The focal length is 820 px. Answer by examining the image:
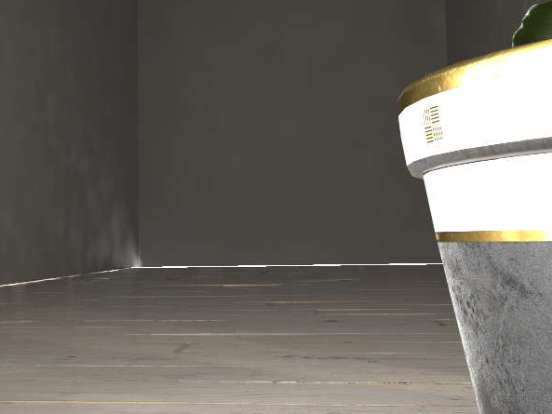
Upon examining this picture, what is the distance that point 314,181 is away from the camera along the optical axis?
693cm

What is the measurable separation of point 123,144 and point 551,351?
20.8ft

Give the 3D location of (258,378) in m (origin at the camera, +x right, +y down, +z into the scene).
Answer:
(-0.03, 0.26, 1.25)

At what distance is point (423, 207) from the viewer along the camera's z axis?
6859 mm

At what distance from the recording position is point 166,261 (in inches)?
276

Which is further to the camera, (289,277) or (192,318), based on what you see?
(289,277)

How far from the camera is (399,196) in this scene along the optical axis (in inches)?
271

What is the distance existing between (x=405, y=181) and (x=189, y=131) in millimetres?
1873

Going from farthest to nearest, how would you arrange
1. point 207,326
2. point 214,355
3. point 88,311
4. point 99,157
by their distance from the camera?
point 99,157 > point 88,311 > point 207,326 > point 214,355

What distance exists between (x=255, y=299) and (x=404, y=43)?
4.47 metres

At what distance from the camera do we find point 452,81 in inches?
16.4

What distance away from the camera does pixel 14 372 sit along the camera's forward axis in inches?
52.2

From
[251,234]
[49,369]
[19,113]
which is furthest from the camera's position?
[251,234]

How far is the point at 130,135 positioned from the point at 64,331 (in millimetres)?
4988

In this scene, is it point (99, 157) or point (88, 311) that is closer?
point (88, 311)

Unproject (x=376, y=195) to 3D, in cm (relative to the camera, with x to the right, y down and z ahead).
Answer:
(83, -10, 689)

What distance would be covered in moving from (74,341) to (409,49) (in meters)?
5.64

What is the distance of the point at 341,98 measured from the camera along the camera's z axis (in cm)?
694

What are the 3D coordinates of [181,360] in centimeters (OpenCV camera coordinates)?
(-17, 27, 145)

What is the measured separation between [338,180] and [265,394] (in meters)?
5.84

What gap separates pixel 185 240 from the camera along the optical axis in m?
7.00

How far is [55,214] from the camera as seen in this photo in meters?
4.93

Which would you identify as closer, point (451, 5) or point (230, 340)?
point (230, 340)
